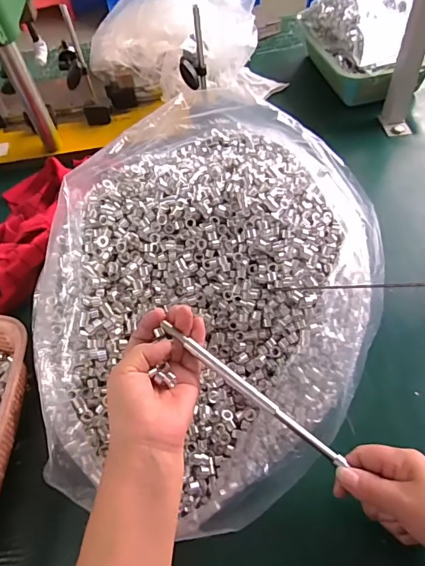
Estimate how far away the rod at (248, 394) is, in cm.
39.8
